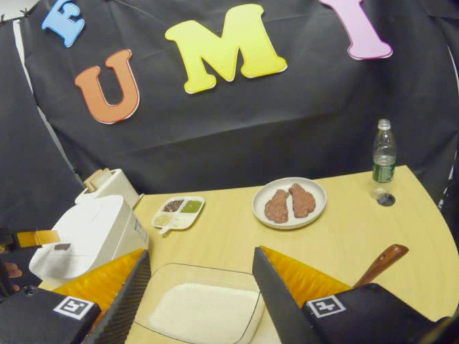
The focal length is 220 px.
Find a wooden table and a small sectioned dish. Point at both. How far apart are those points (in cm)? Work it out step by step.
Wooden table: at (340, 238), depth ~ 37.1 cm
Small sectioned dish: at (177, 214), depth ~ 65.2 cm
Offset across the image ~ 37.0 cm
Depth offset = 65.2 - 37.1 = 28.1 cm
Straight-line distance = sqrt(offset across the image**2 + depth offset**2) = sqrt(37.0**2 + 28.1**2) = 46.5 cm
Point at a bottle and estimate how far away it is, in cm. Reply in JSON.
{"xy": [383, 153], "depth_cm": 36.0}
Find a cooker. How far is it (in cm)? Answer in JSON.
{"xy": [93, 234], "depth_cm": 40.7}
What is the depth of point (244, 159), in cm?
74.7
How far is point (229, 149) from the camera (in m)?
0.748
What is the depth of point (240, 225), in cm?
53.7
